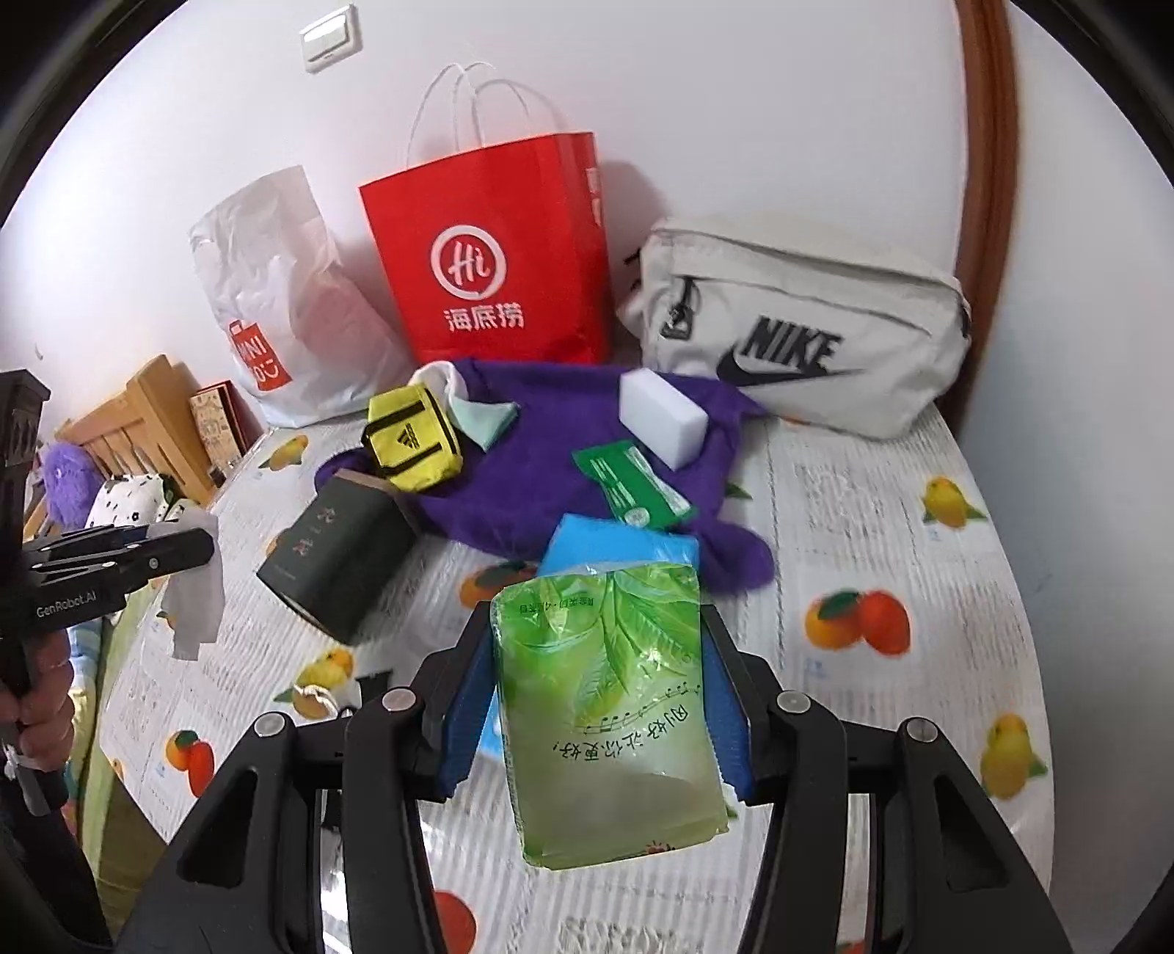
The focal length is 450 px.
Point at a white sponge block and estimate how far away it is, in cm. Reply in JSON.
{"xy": [654, 409], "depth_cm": 36.1}
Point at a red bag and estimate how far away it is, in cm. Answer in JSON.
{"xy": [491, 243], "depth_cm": 37.9}
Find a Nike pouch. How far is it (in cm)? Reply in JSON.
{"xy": [841, 332], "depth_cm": 34.4}
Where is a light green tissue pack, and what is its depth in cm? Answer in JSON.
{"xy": [609, 750], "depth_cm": 9.2}
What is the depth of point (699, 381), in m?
0.41
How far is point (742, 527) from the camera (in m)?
0.30
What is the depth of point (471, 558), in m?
0.34
